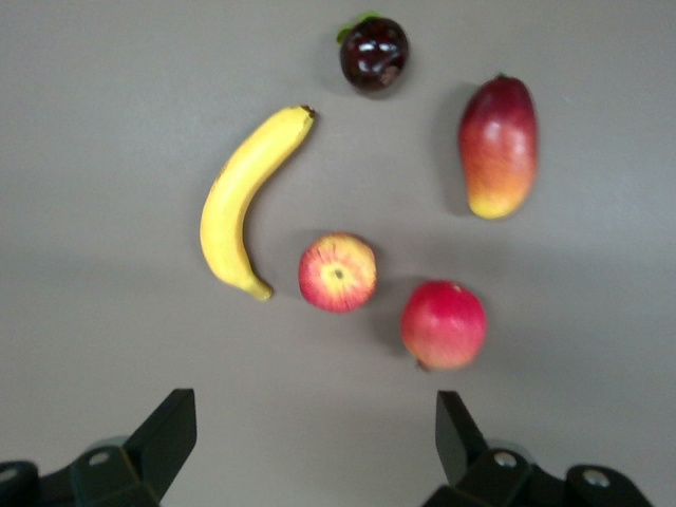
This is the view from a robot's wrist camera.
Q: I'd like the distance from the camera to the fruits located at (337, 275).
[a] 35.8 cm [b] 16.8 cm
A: [a] 35.8 cm
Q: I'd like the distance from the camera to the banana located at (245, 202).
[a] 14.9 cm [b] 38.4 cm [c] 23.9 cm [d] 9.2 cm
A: [b] 38.4 cm
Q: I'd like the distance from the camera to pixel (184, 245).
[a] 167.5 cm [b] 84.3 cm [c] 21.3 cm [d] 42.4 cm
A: [d] 42.4 cm
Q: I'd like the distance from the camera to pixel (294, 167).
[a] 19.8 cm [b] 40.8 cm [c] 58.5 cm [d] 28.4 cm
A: [b] 40.8 cm
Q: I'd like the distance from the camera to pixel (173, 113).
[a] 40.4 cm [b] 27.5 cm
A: [a] 40.4 cm
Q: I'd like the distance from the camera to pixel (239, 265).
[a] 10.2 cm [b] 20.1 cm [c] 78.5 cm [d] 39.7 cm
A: [d] 39.7 cm
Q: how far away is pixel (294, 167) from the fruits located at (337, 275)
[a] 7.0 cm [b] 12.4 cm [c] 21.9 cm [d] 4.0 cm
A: [b] 12.4 cm
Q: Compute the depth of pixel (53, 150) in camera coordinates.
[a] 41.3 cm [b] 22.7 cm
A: [a] 41.3 cm
